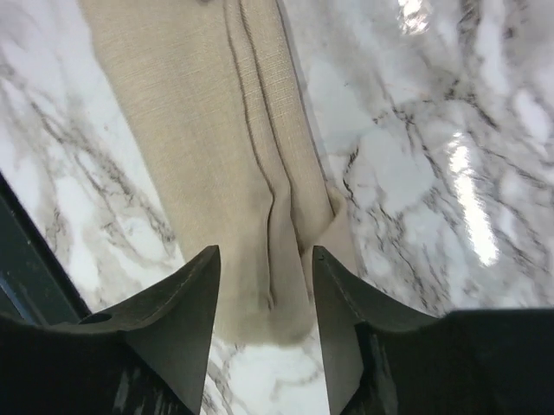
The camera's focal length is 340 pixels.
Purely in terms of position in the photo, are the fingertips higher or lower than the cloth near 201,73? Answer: lower
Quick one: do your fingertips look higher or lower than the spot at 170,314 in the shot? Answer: higher
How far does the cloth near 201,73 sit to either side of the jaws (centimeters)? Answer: 3.1 to the left
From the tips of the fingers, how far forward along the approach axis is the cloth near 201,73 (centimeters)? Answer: 7.3
